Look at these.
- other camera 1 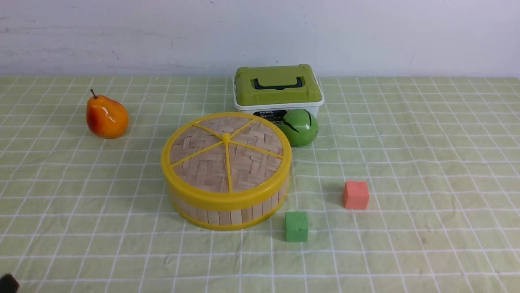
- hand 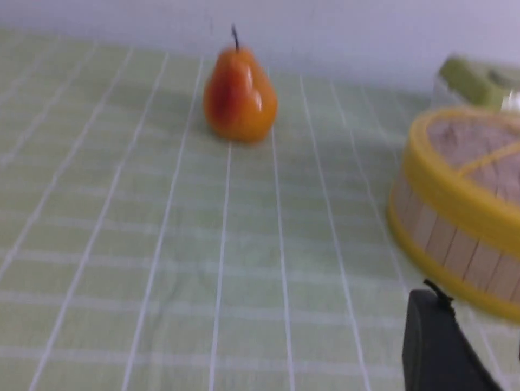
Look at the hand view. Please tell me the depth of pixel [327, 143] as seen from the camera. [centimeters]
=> 58.4 centimetres
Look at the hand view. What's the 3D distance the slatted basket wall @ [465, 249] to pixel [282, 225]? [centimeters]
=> 15.4 centimetres
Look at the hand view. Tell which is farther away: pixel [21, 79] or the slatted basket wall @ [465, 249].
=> Pixel [21, 79]
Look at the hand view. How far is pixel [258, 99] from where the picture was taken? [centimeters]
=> 51.7 centimetres
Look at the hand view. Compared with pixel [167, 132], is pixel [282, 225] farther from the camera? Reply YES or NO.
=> NO
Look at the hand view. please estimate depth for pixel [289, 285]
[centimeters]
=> 36.9 centimetres
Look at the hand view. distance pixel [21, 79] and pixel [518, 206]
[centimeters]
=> 55.2 centimetres
